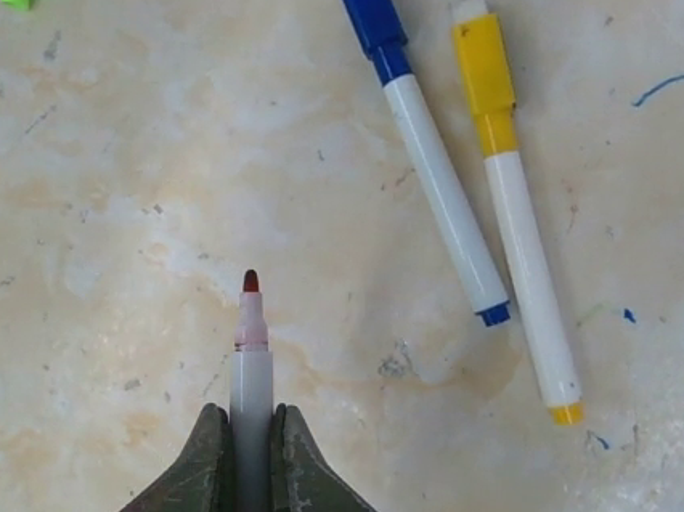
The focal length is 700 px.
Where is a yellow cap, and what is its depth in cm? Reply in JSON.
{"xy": [479, 40], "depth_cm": 17.5}
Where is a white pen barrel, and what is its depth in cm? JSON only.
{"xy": [440, 185], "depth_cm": 18.6}
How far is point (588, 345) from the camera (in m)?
0.183
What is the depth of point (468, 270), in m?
0.185
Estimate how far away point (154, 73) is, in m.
0.220
